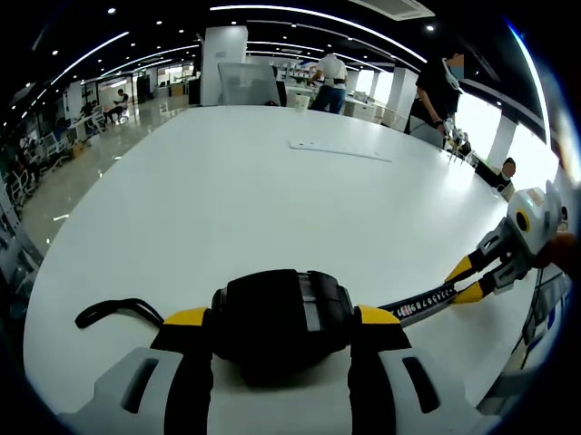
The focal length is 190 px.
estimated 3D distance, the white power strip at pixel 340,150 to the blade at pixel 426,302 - 17.1 inches.
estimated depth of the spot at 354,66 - 190.4 inches.
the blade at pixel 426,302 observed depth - 6.6 inches.
